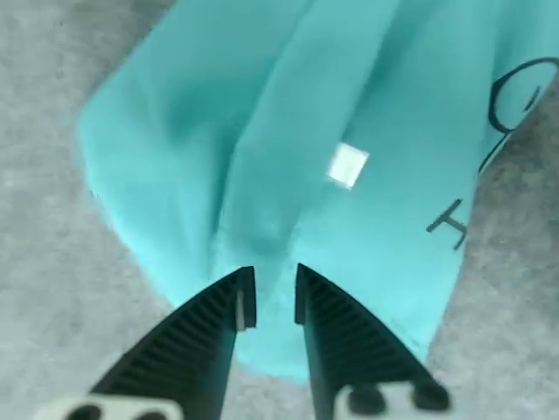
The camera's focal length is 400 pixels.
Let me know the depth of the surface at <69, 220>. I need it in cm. Estimated at 18.7 cm.
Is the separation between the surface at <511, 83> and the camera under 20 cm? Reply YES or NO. YES
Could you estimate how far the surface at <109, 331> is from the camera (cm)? About 21.5 cm.
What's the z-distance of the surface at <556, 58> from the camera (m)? About 0.142 m from the camera.
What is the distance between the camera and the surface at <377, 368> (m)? Looks like 0.086 m.
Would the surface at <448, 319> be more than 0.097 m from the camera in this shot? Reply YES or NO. YES
